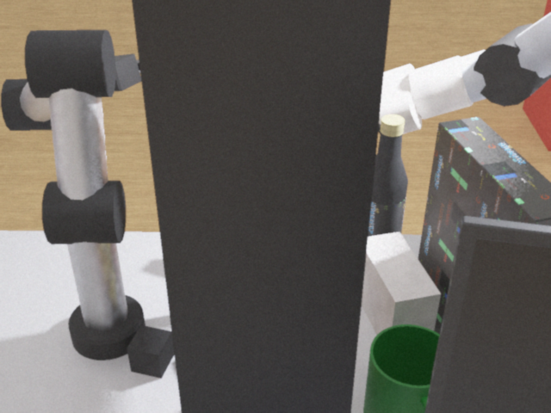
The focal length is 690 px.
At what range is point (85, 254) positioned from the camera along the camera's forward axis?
0.79 metres

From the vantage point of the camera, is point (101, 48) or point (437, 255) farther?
point (437, 255)

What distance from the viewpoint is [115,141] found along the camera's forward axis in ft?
9.88

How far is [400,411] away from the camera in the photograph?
0.73 m

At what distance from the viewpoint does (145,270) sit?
1.01m

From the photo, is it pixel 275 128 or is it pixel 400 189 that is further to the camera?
pixel 400 189

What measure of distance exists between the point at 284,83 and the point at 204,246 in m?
0.14

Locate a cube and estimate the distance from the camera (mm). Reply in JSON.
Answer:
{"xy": [151, 351], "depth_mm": 828}

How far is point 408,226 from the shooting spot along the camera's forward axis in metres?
2.50

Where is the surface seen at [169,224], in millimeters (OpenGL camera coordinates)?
(-75, -13, -487)

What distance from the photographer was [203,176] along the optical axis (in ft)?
1.54

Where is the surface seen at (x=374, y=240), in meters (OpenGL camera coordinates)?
(0.132, -0.045, -0.920)

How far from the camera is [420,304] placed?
0.83m

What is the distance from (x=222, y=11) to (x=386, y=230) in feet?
2.02

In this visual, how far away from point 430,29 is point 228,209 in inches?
153.02

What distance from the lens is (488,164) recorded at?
0.73m

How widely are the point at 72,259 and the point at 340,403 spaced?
364mm

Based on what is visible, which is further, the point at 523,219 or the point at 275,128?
the point at 523,219
